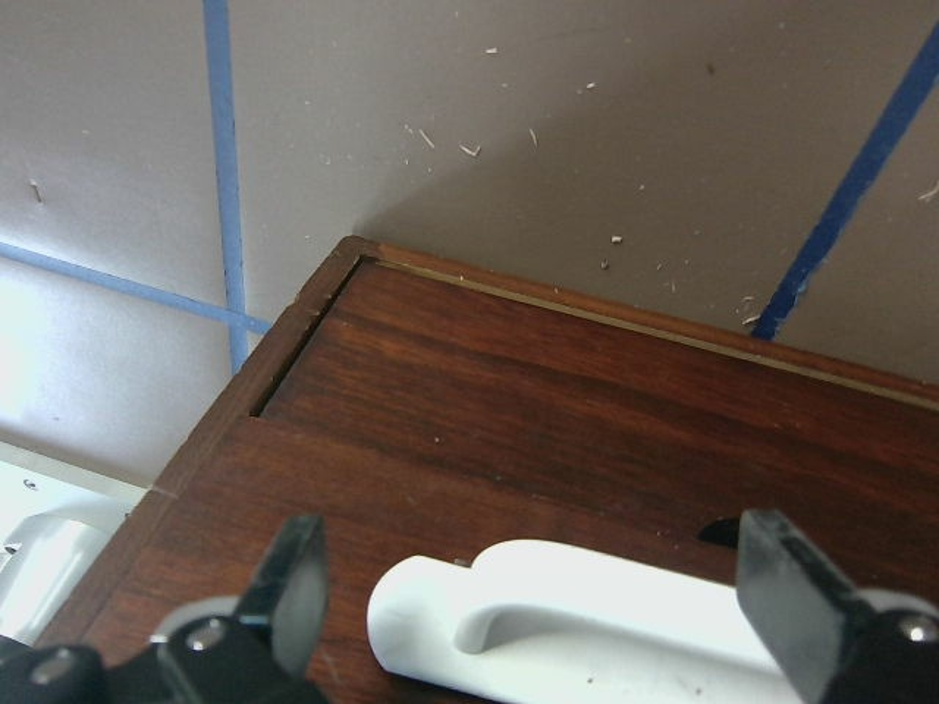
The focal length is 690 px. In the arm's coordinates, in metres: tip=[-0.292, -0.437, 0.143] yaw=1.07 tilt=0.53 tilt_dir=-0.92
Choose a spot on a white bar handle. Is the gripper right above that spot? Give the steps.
White bar handle: pixel (587, 618)
Spot straight below the gripper: (600, 216)
Error right in the picture ≈ 0.015 m
Error up in the picture ≈ -0.018 m
Picture right, in the arm's axes = (cos(yaw), sin(yaw)) = (cos(1.07), sin(1.07)) = (0.480, 0.877)
Picture up, in the arm's axes = (-sin(yaw), cos(yaw)) = (-0.877, 0.480)
Move = error right × picture right + error up × picture up = 0.015 × (0.480, 0.877) + (-0.018) × (-0.877, 0.480) = (0.023, 0.005) m
Goal = tip + move = (-0.292, -0.437) + (0.023, 0.005) = (-0.269, -0.432) m
Distance to move = √(0.023² + 0.005²) = 0.024 m
Lined up (within 0.02 m)? 0.024 ≥ 0.02, so no
